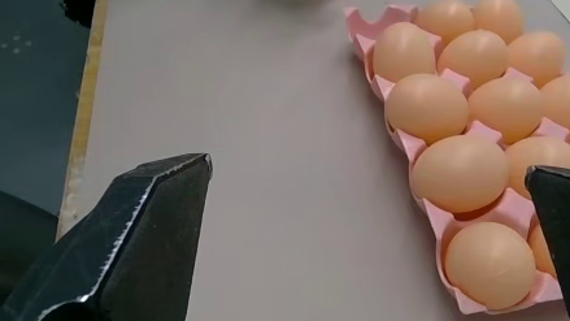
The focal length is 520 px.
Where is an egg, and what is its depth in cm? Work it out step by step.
Position in the image: (488, 260)
Opposite edges: (453, 238), (530, 289)
Apparent size = sqrt((530 - 453)**2 + (289 - 238)**2) = 92 px
Actual size ~ 4.0 cm
Depth = focal length * actual size / apparent size = 520 * 4.0 / 92 = 22.6 cm
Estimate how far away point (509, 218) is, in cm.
25.7
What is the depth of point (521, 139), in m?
0.296
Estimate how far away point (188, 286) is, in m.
0.088
